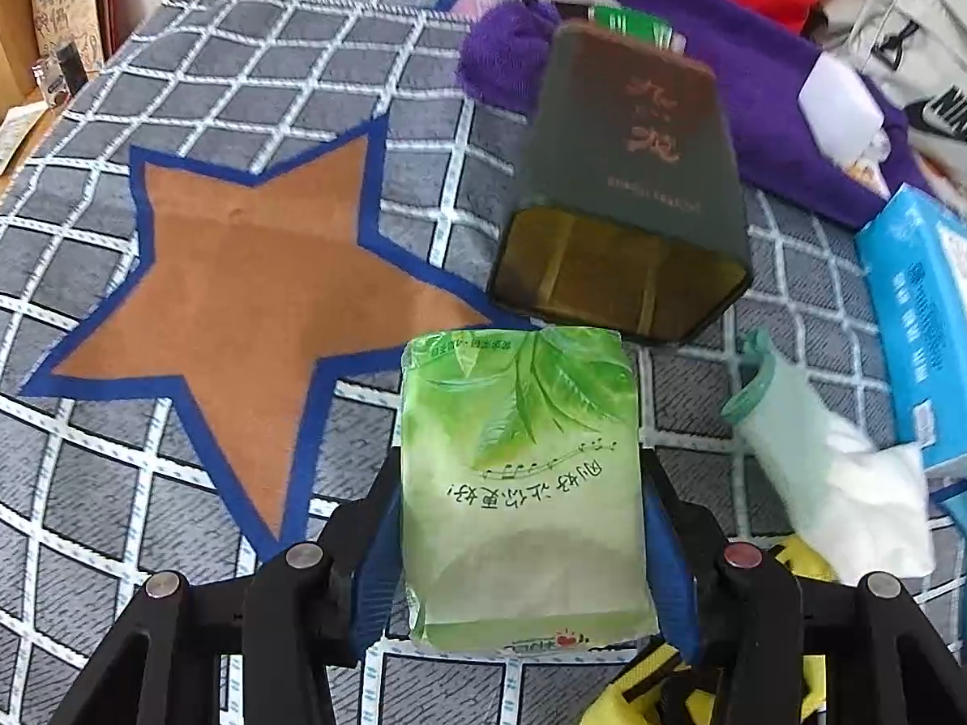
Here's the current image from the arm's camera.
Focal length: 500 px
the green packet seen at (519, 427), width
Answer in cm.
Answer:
Around 5.0 cm.
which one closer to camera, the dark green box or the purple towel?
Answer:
The dark green box.
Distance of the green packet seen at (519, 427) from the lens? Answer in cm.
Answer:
Around 10.4 cm.
